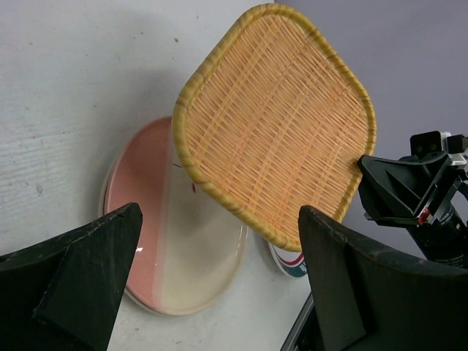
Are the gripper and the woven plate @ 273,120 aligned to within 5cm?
No.
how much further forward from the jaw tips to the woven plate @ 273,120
Around 13.2cm.
